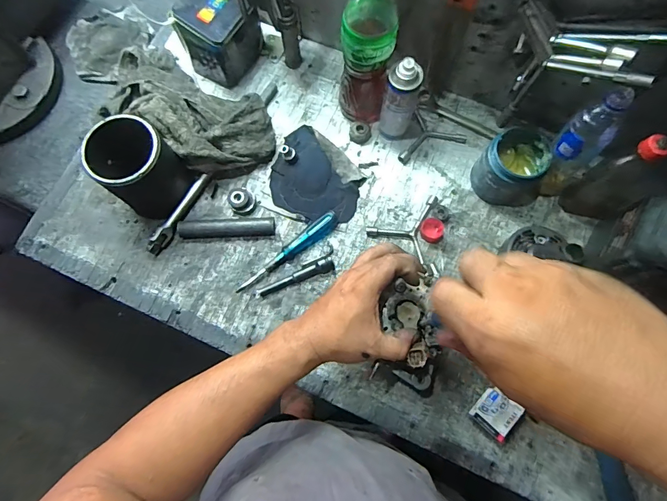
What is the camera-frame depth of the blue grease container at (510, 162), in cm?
63.9
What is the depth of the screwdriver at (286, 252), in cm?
64.0
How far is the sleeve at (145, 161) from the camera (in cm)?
62.0
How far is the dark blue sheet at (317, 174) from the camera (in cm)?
68.3
